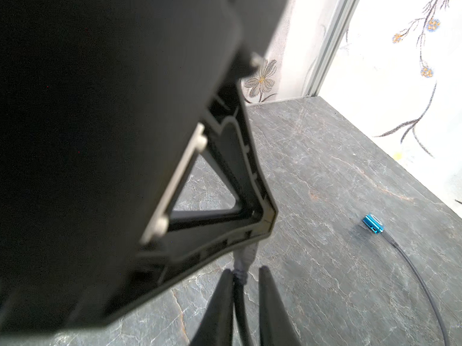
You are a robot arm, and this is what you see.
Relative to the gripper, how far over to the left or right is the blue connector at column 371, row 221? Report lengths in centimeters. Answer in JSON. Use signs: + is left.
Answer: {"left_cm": -20.9}
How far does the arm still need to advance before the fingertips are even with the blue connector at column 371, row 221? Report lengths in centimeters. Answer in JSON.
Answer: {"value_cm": 19.7}
